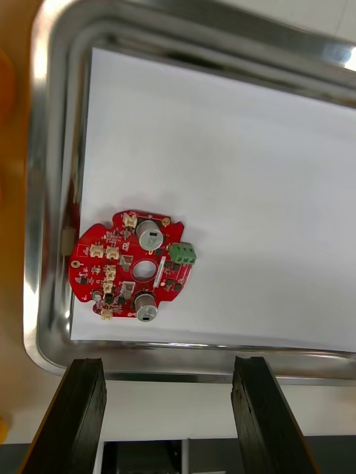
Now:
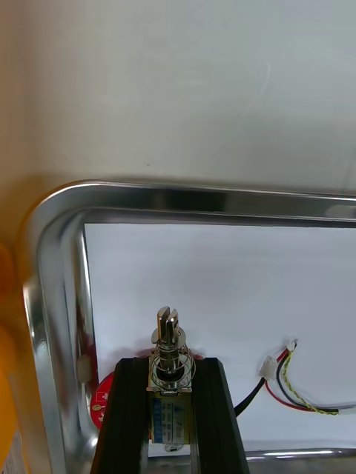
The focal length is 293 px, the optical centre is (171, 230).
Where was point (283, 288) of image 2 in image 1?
[269, 160]
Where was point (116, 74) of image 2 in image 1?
out of view
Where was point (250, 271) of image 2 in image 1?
[242, 135]
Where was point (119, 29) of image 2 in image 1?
out of view
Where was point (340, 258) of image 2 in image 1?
[319, 136]
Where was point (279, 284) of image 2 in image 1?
[266, 155]
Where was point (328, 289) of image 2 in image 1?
[307, 169]
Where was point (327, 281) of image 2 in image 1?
[306, 159]
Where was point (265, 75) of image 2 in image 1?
out of view
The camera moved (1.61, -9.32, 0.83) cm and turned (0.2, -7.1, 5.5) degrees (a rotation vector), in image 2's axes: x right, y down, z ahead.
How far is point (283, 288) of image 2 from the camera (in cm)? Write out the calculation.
In image 1: (269, 160)
Lens distortion: small
Without the rotation = (269, 160) rotated by (-0.2, 7.1, -5.5) degrees = (304, 146)
Disparity in y = 146 - 288 = -142 px
Pixels from centre = 146 - 230 = -84 px
Depth = (focal length * move down - pixels from centre * move ahead) / disparity = (293 * (-9.32) - (-84) * 0.83) / (-142) = (-2730.76 - (-69.72)) / (-142) = -2661.04 / (-142) = 18.7 cm
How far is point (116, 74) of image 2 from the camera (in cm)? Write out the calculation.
In image 1: out of view, so can't triangulate
Depth by eye ~ 13.3 cm
